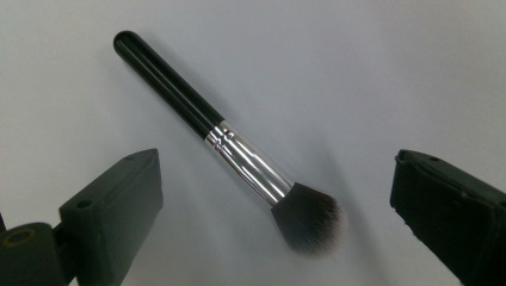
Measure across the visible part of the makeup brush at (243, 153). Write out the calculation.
Actual span ≈ 16.1 cm
Edge pixels: (121, 32), (335, 245)
Apparent span = √((335 - 121)² + (245 - 32)²) = 302 px
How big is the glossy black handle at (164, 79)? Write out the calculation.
Actual span ≈ 7.7 cm
Edge pixels: (118, 33), (213, 128)
Apparent span = √((213 - 118)² + (128 - 33)²) = 134 px
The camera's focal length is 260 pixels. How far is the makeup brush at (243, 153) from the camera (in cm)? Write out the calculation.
Distance from the camera = focal length · actual span / apparent span = 260 · 16.1 / 302 = 13.9 cm
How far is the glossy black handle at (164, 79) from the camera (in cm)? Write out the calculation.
Distance from the camera = focal length · actual span / apparent span = 260 · 7.7 / 134 = 14.9 cm
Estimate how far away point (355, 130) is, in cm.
14.8
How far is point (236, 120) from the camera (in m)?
0.152
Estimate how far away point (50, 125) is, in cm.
16.0
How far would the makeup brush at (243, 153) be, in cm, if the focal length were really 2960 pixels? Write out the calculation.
Distance from the camera = focal length · actual span / apparent span = 2960 · 16.1 / 302 = 157.8 cm
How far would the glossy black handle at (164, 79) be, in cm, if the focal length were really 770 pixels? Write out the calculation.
Distance from the camera = focal length · actual span / apparent span = 770 · 7.7 / 134 = 44.2 cm
